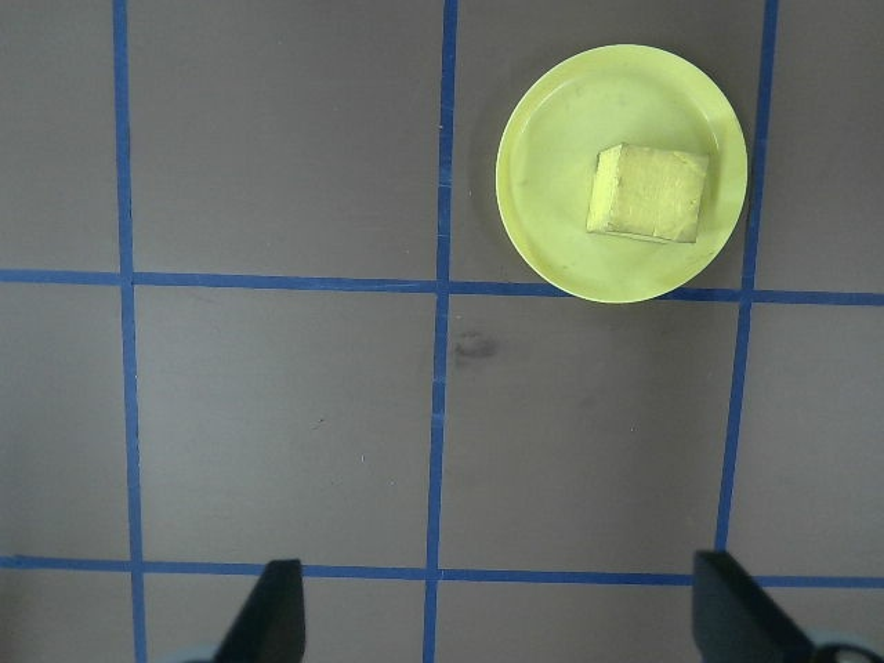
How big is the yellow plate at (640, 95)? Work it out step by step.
Physical size: about 18.4 cm
Edges: (530, 264), (712, 82)
Apparent size = sqrt((712 - 530)^2 + (264 - 82)^2) = 257 px
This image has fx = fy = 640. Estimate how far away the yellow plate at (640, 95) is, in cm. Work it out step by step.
Distance from the camera = focal length * physical size / apparent size = 640 * 18.4 / 257 = 45.8 cm
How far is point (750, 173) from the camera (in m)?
0.49
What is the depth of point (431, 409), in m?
0.51
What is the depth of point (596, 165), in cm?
48.2
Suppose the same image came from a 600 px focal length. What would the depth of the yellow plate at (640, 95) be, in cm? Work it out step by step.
Distance from the camera = focal length * physical size / apparent size = 600 * 18.4 / 257 = 43.0 cm
